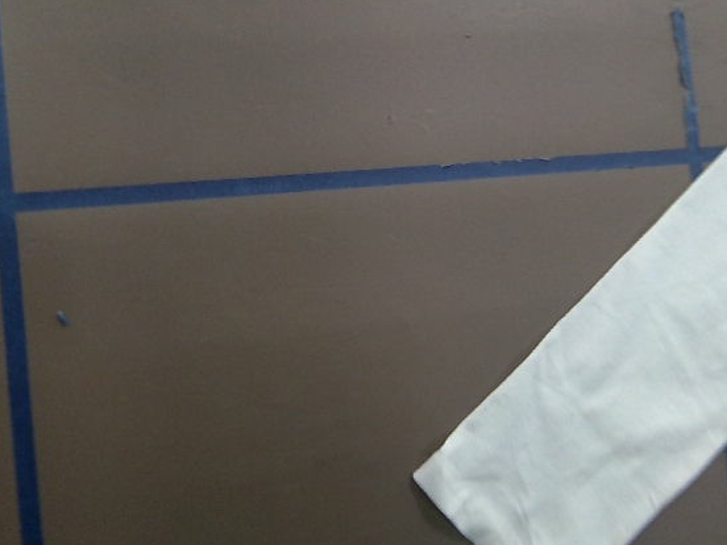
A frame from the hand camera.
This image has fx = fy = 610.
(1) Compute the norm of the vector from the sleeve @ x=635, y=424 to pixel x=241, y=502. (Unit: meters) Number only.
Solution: 0.209
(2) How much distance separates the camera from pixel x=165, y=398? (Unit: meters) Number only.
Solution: 0.292
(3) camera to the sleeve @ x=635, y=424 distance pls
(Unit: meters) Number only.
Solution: 0.326
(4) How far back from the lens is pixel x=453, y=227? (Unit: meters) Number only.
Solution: 0.319
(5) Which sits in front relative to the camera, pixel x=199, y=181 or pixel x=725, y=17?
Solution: pixel x=199, y=181
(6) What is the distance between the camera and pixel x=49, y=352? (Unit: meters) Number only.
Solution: 0.286
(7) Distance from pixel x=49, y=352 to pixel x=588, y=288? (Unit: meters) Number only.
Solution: 0.271
